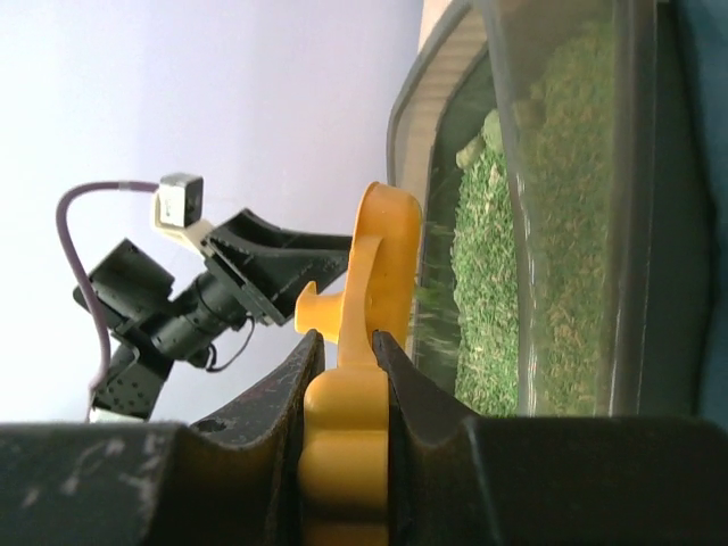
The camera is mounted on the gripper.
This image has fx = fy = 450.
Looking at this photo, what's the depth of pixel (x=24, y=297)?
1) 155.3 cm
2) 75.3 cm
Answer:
2
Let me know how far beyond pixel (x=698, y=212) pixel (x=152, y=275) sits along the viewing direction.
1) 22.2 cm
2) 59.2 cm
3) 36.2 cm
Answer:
1
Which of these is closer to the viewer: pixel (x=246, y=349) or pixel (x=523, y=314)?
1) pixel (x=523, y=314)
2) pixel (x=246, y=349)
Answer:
1
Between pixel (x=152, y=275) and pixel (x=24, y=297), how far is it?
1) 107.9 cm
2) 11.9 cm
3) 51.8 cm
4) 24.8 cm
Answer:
3
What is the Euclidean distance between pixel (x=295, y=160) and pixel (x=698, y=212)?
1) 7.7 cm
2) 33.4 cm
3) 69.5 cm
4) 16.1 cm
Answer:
3
